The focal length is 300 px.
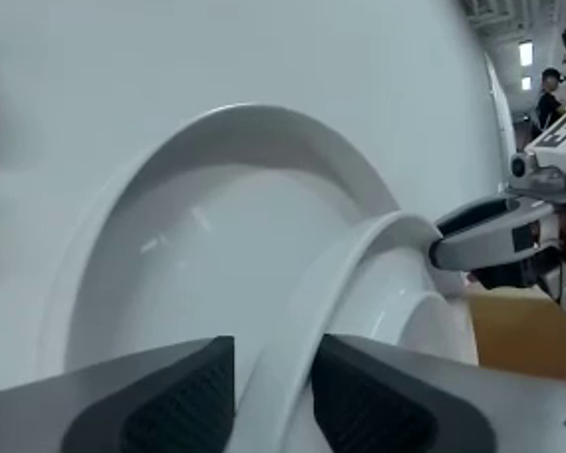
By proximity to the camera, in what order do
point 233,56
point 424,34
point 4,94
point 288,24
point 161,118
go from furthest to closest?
point 424,34 → point 288,24 → point 233,56 → point 161,118 → point 4,94

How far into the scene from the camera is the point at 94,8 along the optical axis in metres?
0.256

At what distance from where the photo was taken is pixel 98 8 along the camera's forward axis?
26.0 centimetres

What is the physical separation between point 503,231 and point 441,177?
110.8 cm

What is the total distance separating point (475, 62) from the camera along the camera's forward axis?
2.329 meters

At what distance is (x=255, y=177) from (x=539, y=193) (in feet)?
0.799

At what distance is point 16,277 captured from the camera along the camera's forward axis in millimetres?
224

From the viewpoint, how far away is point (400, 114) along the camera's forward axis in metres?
0.857

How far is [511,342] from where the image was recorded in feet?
1.779

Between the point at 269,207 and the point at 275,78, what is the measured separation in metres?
0.378

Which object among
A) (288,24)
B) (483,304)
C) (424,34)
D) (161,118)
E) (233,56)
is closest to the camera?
(161,118)

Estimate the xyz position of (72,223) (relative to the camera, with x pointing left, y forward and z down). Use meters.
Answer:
(0.210, 0.262, 0.001)

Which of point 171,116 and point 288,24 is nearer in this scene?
point 171,116

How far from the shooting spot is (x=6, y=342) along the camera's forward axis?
0.214 meters

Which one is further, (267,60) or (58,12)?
(267,60)

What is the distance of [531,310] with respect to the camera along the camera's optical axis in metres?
0.509

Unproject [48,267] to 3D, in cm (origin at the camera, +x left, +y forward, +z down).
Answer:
(22.6, 24.6, 4.4)

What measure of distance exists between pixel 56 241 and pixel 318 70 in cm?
54.3

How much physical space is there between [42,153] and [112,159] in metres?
0.072

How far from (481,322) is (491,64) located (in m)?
4.559

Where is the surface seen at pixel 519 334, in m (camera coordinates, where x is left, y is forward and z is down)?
(-0.489, 0.528, 0.234)

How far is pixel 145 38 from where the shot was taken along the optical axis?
1.004ft
